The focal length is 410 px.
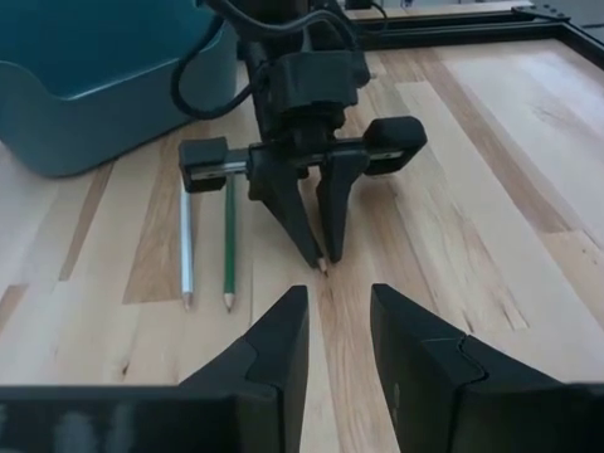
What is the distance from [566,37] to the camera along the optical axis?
1.924ft

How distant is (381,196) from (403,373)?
0.28 m

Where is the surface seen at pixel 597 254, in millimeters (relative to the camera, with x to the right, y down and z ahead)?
(219, 21, 301)

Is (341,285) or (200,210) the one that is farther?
(200,210)

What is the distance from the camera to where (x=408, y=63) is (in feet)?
1.82

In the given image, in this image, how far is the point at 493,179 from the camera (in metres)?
0.37

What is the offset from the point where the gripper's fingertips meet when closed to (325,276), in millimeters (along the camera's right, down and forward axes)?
(6, 17, 184)

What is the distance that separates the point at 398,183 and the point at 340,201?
9.3cm

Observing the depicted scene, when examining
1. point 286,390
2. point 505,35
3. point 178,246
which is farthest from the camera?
point 505,35

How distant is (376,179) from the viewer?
373 millimetres

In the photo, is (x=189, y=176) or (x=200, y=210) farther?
(x=200, y=210)

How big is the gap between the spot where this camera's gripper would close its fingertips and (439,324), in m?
0.03

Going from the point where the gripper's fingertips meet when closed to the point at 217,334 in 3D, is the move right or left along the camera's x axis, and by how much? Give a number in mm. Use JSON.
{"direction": "left", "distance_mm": 65}

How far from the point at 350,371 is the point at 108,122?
11.90 inches

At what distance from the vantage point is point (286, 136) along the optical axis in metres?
0.29

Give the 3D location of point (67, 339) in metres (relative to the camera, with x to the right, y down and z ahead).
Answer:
(-0.152, 0.073, 0.261)

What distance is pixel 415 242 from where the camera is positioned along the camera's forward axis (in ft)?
1.03

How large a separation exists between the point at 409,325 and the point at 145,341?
0.732 ft

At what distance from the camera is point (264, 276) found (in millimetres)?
295

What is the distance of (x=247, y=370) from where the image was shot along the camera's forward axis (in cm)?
6.2

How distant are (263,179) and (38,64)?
0.35 metres

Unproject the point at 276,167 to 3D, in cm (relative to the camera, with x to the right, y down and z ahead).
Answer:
(-1.8, -4.1, 28.8)

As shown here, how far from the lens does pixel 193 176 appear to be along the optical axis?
0.941ft

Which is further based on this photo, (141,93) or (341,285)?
(141,93)

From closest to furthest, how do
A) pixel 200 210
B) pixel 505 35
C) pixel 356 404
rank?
1. pixel 356 404
2. pixel 200 210
3. pixel 505 35

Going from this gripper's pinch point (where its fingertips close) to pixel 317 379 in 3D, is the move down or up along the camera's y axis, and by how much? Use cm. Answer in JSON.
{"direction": "down", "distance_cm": 7.0}

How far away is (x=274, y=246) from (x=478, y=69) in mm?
401
